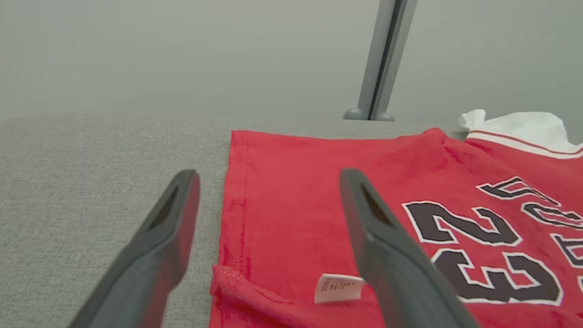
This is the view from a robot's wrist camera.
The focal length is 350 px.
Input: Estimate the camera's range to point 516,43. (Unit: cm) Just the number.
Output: 70.1
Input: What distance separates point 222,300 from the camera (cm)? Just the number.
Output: 19.3
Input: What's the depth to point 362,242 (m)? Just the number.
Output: 0.085
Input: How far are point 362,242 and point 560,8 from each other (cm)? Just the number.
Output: 83.2
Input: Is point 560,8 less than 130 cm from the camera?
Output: Yes.
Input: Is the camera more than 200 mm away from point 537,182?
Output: Yes.
